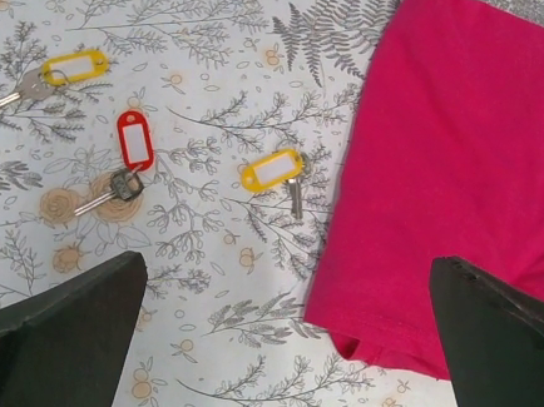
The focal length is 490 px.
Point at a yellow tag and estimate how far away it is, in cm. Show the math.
Pixel: (87, 64)
Opposite edges: (43, 75), (107, 59)
Size in the image = √((107 - 43)² + (75 - 59)²) = 66 px
Actual size ≈ 4.9 cm
Depth = focal length · actual size / size in the image = 490 · 4.9 / 66 = 36.4 cm
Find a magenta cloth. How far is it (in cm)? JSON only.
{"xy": [493, 127], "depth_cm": 38.2}
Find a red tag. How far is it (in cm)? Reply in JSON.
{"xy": [134, 129], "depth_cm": 36.8}
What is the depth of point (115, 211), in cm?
35.7
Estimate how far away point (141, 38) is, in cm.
38.4
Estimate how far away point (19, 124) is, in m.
0.36
